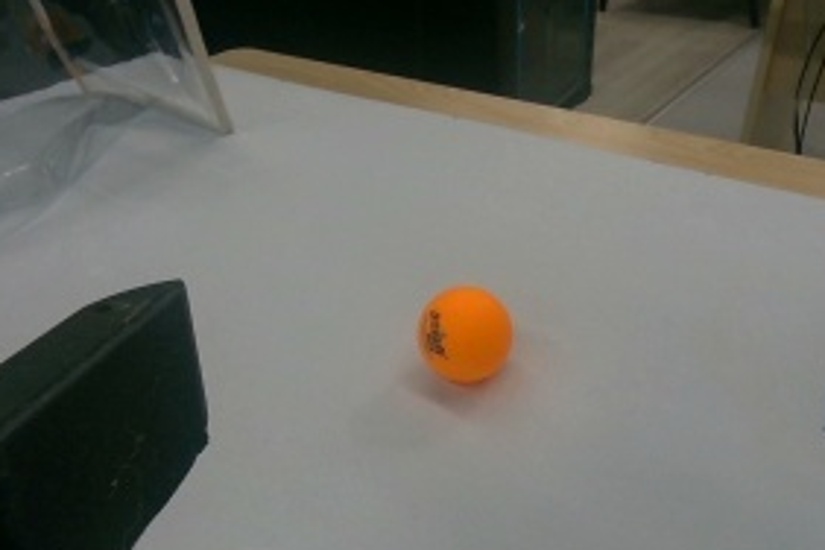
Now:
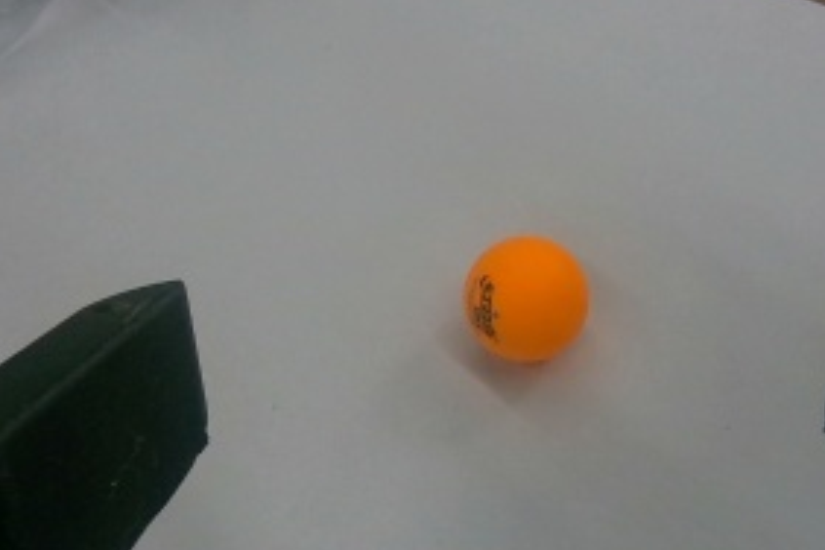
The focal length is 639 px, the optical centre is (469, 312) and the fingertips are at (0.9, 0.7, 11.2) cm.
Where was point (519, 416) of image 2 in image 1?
[470, 425]
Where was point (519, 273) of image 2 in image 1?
[458, 304]
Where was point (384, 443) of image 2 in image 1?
[359, 452]
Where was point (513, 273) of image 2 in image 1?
[454, 304]
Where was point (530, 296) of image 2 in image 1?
[469, 318]
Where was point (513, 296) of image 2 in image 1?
[456, 319]
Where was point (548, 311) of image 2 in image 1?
[484, 331]
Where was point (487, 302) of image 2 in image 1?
[436, 327]
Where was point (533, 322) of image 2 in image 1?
[473, 338]
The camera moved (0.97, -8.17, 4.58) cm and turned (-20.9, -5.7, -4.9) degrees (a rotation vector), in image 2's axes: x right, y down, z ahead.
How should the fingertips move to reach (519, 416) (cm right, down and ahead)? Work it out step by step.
Same point in image 1: (470, 425)
Lens distortion: small
Without the rotation = (470, 425) rotated by (20.9, 5.7, 4.9) degrees = (535, 192)
Parallax in y = 192 - 416 = -224 px
Pixels from centre = 192 - 312 = -120 px
Depth = (focal length × move down - pixels from centre × move ahead) / parallax = (639 × (-8.17) - (-120) × 4.58) / (-224) = (-5220.63 - (-549.6)) / (-224) = -4671.03 / (-224) = 20.9 cm
Right of the camera = (x - centre x) × depth / focal length = (519 - 469) × 20.9 / 639 = 1.6 cm
Down from the camera = (y - centre y) × depth / focal length = (416 - 312) × 20.9 / 639 = 3.4 cm
From the fingertips = (right, down, depth) - fingertips = (1.6, 3.4, 20.9) - (0.9, 0.7, 11.2) = (0.7, 2.7, 9.7) cm
If I closed now, would that point be between the fingertips? no
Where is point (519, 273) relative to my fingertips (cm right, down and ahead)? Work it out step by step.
Same point in image 1: (458, 304)
Lens distortion: small
Without the rotation = (458, 304) rotated by (20.9, 5.7, 4.9) degrees = (535, 60)
Parallax in y = 60 - 273 = -213 px
Pixels from centre = 60 - 312 = -252 px
Depth = (focal length × move down - pixels from centre × move ahead) / parallax = (639 × (-8.17) - (-252) × 4.58) / (-213) = (-5220.63 - (-1154.16)) / (-213) = -4066.47 / (-213) = 19.1 cm
Right of the camera = (x - centre x) × depth / focal length = (519 - 469) × 19.1 / 639 = 1.5 cm
Down from the camera = (y - centre y) × depth / focal length = (273 - 312) × 19.1 / 639 = -1.2 cm
From the fingertips = (right, down, depth) - fingertips = (1.5, -1.2, 19.1) - (0.9, 0.7, 11.2) = (0.6, -1.9, 7.9) cm
If I closed now, would that point be between the fingertips? no
